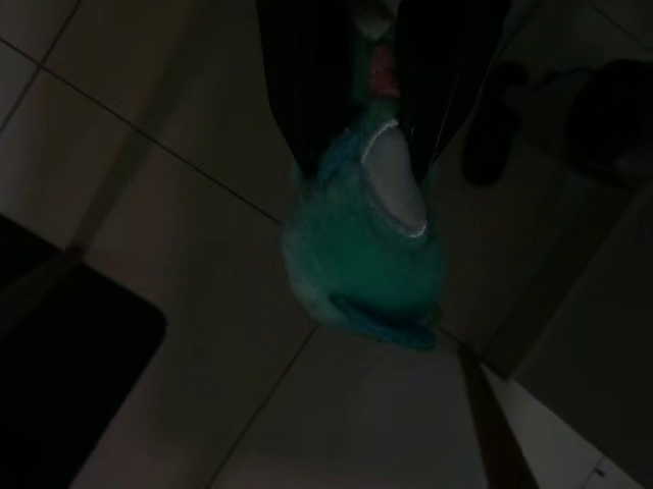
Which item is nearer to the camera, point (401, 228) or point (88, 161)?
point (401, 228)

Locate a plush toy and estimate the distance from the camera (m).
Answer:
(367, 245), 0.077 m

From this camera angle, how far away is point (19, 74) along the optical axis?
0.685 meters

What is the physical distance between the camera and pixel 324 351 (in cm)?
76.8

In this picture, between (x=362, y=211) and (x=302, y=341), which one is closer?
(x=362, y=211)

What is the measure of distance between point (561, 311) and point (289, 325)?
459mm

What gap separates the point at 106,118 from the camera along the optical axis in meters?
0.696

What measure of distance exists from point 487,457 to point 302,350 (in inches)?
15.44

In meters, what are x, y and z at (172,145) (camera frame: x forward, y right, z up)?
(0.704, -0.268, 0.188)

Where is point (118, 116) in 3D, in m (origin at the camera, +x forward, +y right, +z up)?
(0.698, -0.361, 0.237)

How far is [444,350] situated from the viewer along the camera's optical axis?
2.489 feet

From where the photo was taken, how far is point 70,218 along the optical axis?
2.334 feet

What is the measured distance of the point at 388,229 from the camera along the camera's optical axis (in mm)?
75

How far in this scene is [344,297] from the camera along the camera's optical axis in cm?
8.4

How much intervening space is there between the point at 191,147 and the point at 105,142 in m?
0.150

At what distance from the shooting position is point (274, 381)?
77.5cm

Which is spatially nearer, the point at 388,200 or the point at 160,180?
the point at 388,200

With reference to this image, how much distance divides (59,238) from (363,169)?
801mm
